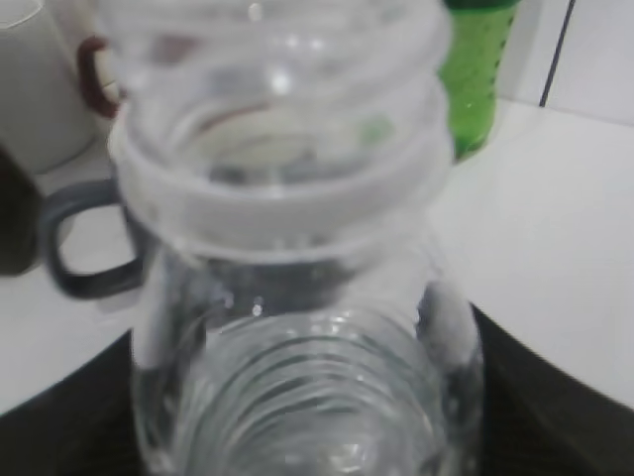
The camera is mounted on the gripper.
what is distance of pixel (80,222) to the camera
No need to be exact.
0.29 m
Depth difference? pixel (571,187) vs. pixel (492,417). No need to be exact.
0.18 m
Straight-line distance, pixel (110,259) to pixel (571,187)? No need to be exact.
0.25 m
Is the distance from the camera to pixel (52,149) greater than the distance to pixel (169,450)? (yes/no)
yes
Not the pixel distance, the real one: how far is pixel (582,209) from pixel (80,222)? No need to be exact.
0.28 m
